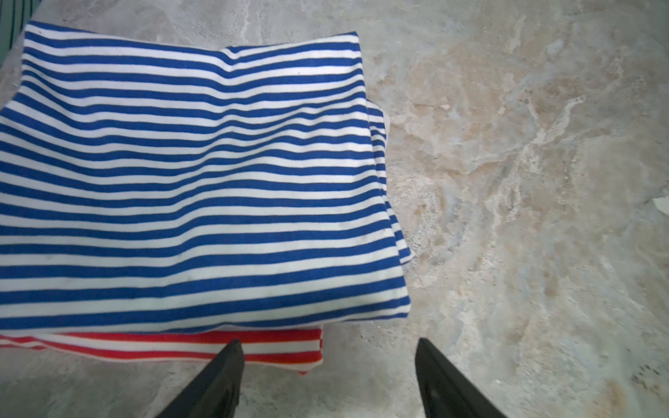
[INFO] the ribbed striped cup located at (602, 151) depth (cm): No ribbed striped cup visible
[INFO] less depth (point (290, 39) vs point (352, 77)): point (352, 77)
